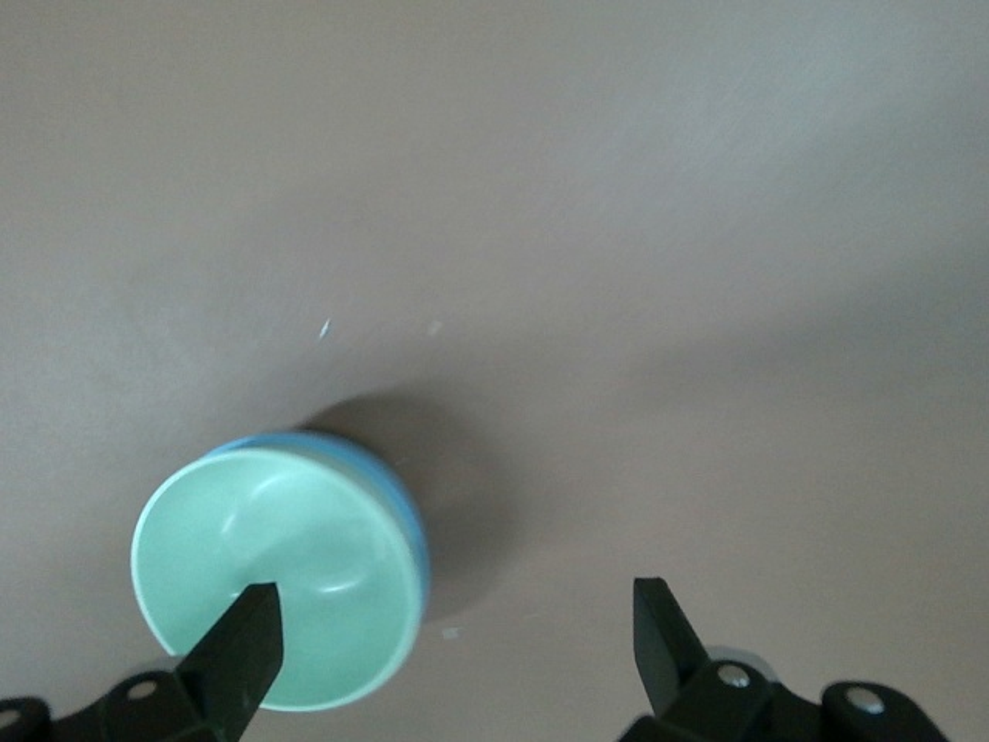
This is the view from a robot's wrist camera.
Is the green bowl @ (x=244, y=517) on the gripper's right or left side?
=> left
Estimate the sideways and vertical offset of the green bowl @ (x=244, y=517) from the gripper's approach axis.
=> left: 11.8 centimetres; down: 3.0 centimetres
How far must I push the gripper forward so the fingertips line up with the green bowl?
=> about 14.1 centimetres
